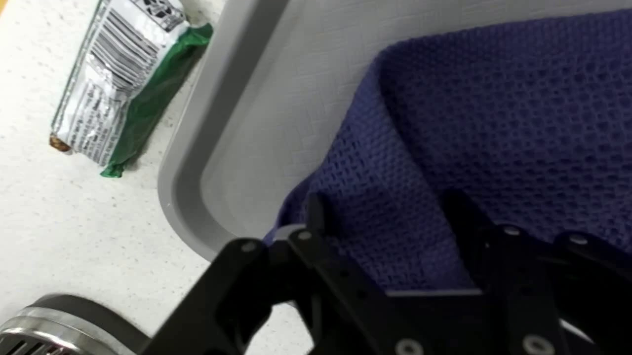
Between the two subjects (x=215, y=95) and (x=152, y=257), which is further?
(x=152, y=257)

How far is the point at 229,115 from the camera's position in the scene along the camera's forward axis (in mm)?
191

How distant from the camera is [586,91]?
0.145 meters

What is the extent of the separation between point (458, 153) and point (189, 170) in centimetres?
14.6

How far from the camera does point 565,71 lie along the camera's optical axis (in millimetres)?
147

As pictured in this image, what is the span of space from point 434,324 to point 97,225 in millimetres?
269

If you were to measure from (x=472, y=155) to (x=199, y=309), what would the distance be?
0.416ft

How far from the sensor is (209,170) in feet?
0.712

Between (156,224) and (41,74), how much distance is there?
0.376 ft

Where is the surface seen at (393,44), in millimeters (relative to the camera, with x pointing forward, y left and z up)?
(157, -32, 56)

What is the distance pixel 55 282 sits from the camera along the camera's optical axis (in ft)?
1.081

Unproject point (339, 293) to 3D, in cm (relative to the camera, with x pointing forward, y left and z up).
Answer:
(8.6, -0.5, -2.8)

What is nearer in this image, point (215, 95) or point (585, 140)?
point (585, 140)

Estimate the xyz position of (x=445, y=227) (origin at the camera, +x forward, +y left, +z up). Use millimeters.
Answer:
(141, -49, -21)

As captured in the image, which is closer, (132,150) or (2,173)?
(132,150)

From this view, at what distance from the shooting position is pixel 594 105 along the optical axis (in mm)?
145

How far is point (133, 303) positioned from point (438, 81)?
31.8cm

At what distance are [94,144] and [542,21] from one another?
0.718 ft

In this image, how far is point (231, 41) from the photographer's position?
15.6cm

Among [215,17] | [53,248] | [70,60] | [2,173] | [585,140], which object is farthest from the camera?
[53,248]

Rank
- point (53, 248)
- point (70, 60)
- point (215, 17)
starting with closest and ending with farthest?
point (215, 17), point (70, 60), point (53, 248)

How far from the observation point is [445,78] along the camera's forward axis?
0.157 metres

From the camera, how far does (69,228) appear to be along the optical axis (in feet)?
0.918
